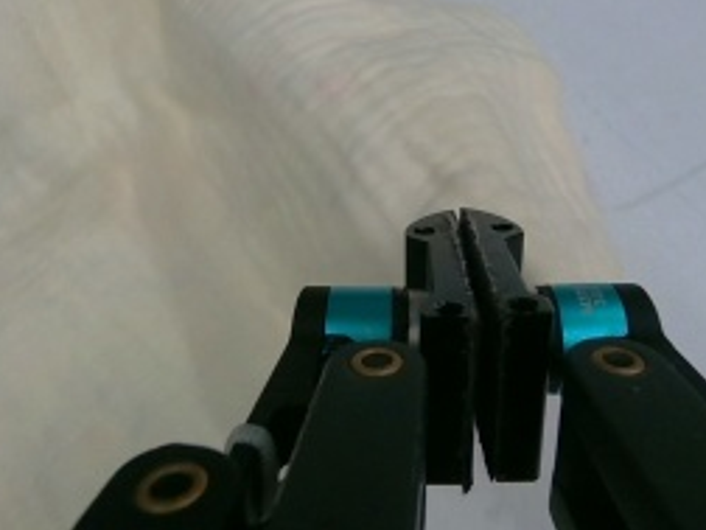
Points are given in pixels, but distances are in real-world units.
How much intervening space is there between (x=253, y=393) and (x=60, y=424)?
5.6 centimetres

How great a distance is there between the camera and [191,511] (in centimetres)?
5.5

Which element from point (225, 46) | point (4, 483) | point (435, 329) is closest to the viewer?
point (435, 329)

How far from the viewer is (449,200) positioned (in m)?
0.174

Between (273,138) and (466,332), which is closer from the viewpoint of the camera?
(466,332)

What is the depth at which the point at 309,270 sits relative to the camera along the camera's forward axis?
180 mm

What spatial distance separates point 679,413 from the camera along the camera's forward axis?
6.1 cm

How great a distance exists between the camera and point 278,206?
18.6cm

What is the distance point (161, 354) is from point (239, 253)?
0.038m

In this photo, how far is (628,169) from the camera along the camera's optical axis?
0.196 meters

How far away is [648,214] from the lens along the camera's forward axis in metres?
0.189

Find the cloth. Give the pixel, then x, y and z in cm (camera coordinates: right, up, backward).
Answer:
[152, 186], at (-6.5, 2.6, -20.4)

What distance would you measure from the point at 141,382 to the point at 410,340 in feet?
0.409

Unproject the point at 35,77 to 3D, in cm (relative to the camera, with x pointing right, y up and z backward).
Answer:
(-10.7, 6.4, -21.0)

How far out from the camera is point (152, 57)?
0.211 metres

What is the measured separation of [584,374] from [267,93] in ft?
0.496

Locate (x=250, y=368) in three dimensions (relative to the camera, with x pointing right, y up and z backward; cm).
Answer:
(-2.9, -3.0, -18.2)

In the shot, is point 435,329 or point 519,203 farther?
point 519,203
